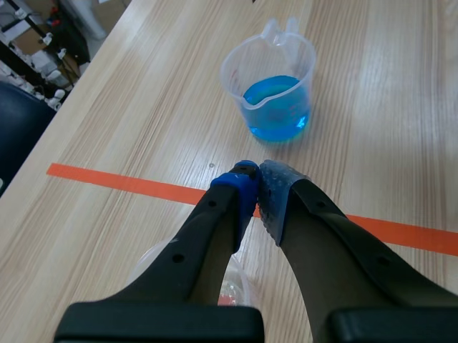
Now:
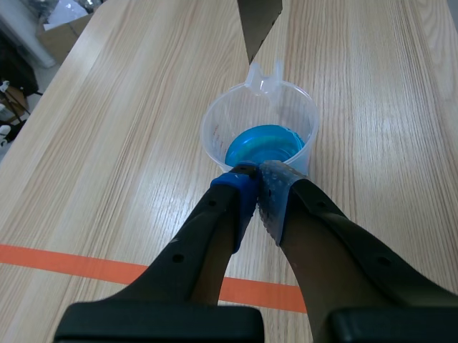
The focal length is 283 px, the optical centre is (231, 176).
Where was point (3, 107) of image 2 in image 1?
[59, 74]
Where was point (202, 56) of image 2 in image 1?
[235, 20]
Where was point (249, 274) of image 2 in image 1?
hidden
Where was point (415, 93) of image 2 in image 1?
[421, 55]
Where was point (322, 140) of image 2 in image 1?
[328, 93]
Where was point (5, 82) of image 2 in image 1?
[63, 50]
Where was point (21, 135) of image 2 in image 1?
[78, 84]
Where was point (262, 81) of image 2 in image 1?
[277, 34]
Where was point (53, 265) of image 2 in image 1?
[99, 181]
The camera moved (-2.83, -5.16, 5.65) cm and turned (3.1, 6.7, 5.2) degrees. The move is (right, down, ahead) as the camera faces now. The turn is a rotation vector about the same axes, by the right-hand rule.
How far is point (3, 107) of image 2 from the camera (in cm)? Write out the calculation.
Same point in image 1: (59, 74)
Lens distortion: small
With the camera's turn undone = (59, 74) rotated by (-3.1, -6.7, -5.2) degrees = (5, 102)
Disparity in y = 102 - 107 = -5 px, too small to triangulate
Estimated depth ≈ 164.6 cm
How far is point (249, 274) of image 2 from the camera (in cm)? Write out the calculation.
Same point in image 1: hidden, so can't triangulate
Estimated depth ≈ 24.9 cm
